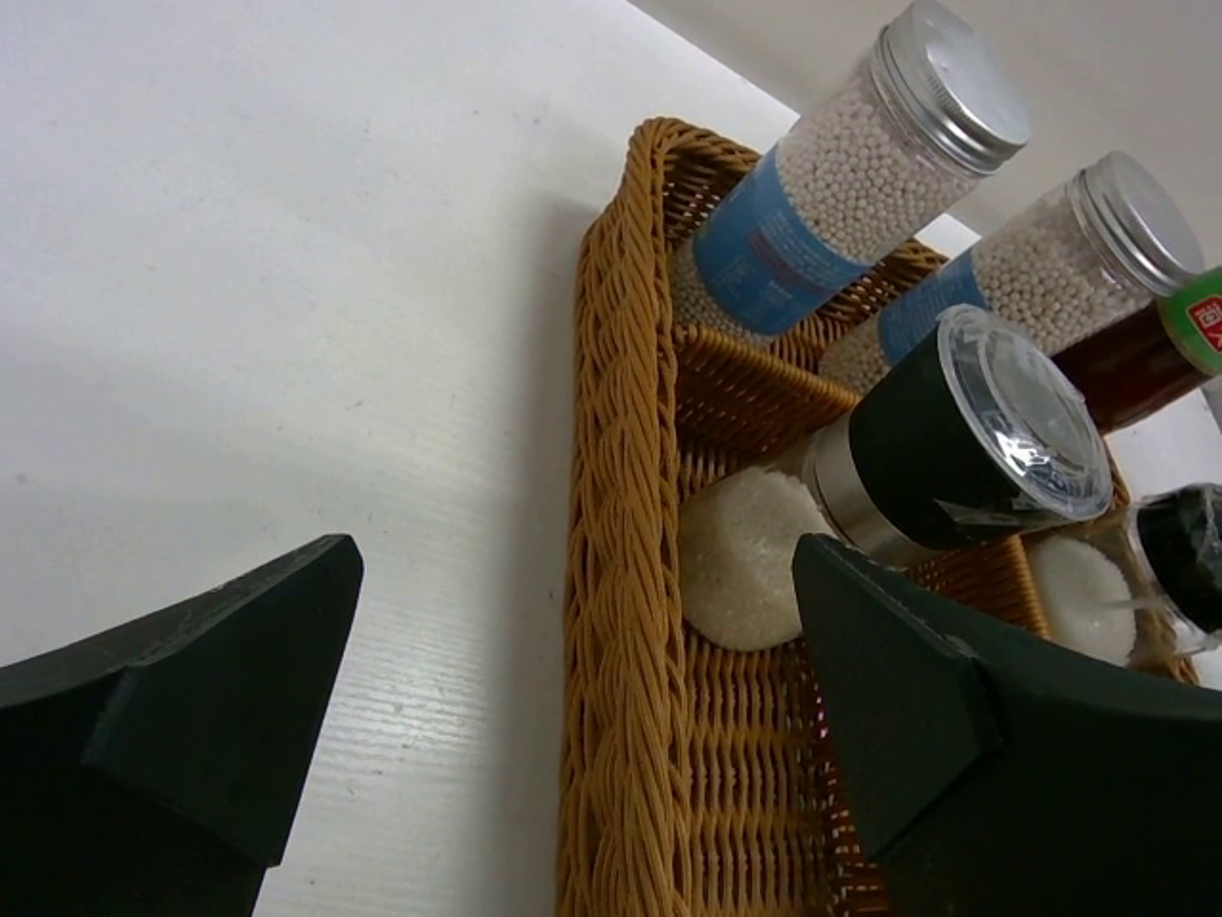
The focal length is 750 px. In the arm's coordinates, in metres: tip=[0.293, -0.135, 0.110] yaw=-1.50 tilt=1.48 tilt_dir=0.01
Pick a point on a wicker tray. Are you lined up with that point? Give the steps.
Wicker tray: at (673, 841)
Where the gripper would land if it went straight down: (411, 680)
Offset right in the image: about 0.048 m
Offset up in the image: about -0.046 m
Image right, in the arm's axes = (cos(yaw), sin(yaw)) = (cos(-1.50), sin(-1.50)) = (0.071, -0.997)
Image up, in the arm's axes = (-sin(yaw), cos(yaw)) = (0.997, 0.071)
Move = offset right * image right + offset up * image up = 0.048 * (0.071, -0.997) + (-0.046) * (0.997, 0.071) = (-0.042, -0.051) m
Goal = tip + move = (0.293, -0.135) + (-0.042, -0.051) = (0.251, -0.186) m
Length of the move = sqrt((-0.042)^2 + (-0.051)^2) = 0.066 m
Lined up (within 0.02 m)? 0.066 >= 0.02, so no
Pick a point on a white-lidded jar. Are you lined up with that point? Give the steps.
White-lidded jar: at (927, 115)
Where the gripper would land if it went straight down: (411, 680)
Offset right in the image: about 0.087 m
Offset up in the image: about 0.143 m
Image right, in the arm's axes = (cos(yaw), sin(yaw)) = (cos(-1.50), sin(-1.50)) = (0.071, -0.997)
Image up, in the arm's axes = (-sin(yaw), cos(yaw)) = (0.997, 0.071)
Move = offset right * image right + offset up * image up = 0.087 * (0.071, -0.997) + 0.143 * (0.997, 0.071) = (0.149, -0.077) m
Goal = tip + move = (0.293, -0.135) + (0.149, -0.077) = (0.442, -0.212) m
Length of the move = sqrt(0.149^2 + (-0.077)^2) = 0.168 m
Lined up (within 0.02 m)? 0.168 >= 0.02, so no
